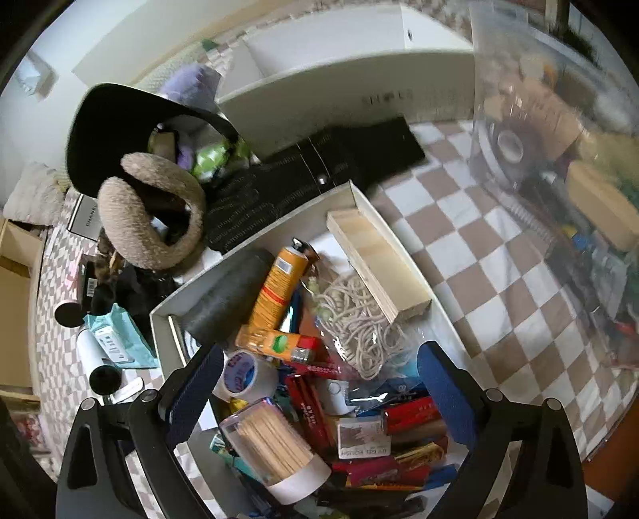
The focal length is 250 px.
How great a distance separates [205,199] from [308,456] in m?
0.307

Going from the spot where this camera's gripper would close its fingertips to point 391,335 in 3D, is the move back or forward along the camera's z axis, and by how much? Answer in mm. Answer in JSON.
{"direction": "forward", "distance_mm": 44}

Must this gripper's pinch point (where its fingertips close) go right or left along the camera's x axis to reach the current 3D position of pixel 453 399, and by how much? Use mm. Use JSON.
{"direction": "right", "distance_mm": 47}

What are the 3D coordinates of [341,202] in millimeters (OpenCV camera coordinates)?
(18, -69, 229)

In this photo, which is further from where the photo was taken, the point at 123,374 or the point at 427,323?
the point at 123,374

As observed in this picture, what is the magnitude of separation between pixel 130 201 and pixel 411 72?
13.24 inches

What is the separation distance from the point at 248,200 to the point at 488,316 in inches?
11.01

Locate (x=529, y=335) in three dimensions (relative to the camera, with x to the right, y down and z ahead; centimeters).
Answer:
(19.9, 5.9, 16.8)

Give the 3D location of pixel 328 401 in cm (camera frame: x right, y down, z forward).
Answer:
(0.6, 10.8, 19.1)

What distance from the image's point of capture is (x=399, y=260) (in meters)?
0.189

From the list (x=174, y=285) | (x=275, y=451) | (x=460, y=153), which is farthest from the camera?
(x=174, y=285)

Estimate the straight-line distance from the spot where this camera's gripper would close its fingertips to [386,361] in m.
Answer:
0.069

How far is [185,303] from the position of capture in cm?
25.1

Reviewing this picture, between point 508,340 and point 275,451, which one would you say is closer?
point 275,451

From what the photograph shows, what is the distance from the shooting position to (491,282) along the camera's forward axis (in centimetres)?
19.5

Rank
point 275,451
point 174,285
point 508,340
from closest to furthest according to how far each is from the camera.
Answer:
1. point 275,451
2. point 508,340
3. point 174,285

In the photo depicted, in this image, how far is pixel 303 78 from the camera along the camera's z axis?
0.194 m

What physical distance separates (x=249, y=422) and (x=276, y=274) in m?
0.124

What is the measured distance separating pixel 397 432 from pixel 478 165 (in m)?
0.273

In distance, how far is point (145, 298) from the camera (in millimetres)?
259

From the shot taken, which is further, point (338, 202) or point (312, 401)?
point (338, 202)

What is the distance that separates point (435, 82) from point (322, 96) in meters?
0.134

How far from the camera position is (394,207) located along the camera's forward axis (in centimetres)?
24.4

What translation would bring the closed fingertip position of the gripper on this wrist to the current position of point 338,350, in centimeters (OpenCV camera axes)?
(1.1, 1.8, 4.4)

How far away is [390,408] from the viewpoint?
0.150m

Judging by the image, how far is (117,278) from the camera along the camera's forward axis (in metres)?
0.263

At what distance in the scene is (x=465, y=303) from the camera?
0.198 meters
